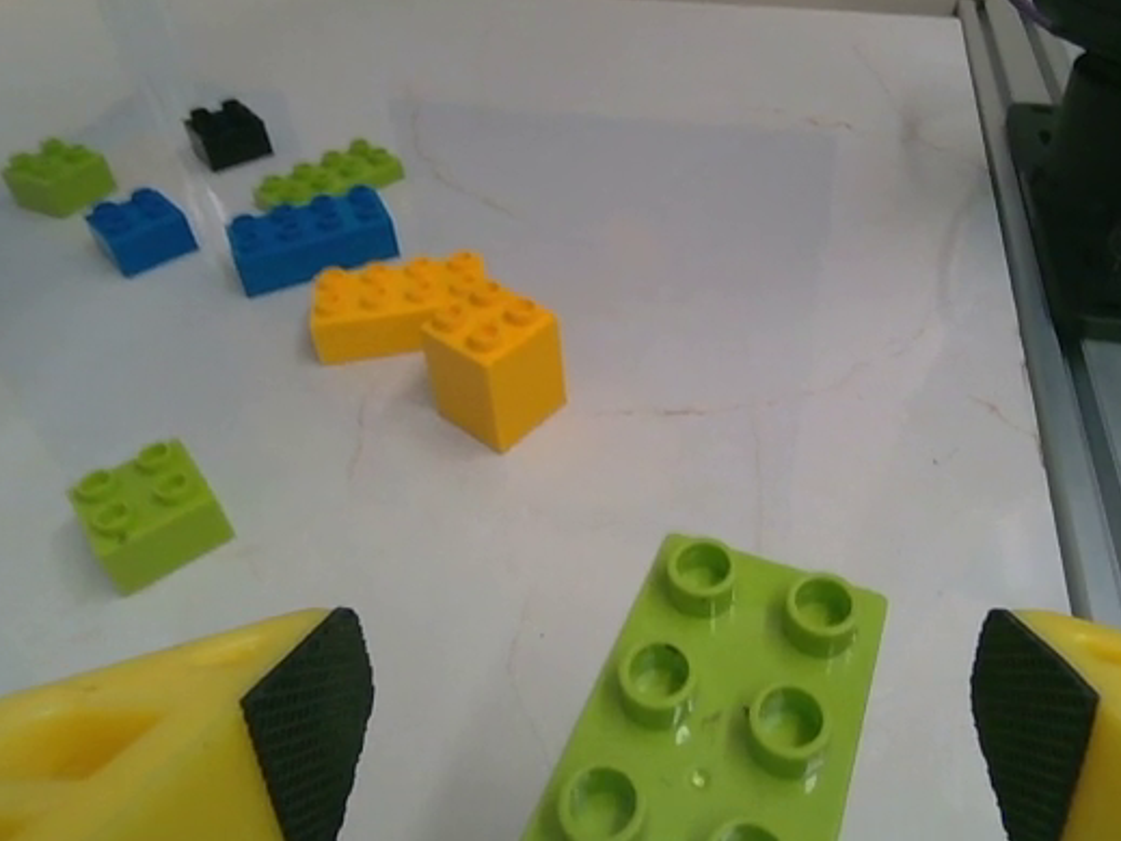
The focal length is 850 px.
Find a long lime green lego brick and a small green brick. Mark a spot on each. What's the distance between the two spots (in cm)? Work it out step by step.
Long lime green lego brick: at (366, 165), depth ≈ 41.3 cm
Small green brick: at (711, 749), depth ≈ 9.6 cm
Offset in the image plane ≈ 19.8 cm
Depth offset = 41.3 - 9.6 = 31.7 cm
Total distance = √(offset in the image plane² + depth offset²) = √(19.8² + 31.7²) = 37.4 cm
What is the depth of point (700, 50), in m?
0.552
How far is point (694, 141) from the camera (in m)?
0.450
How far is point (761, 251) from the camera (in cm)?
36.8
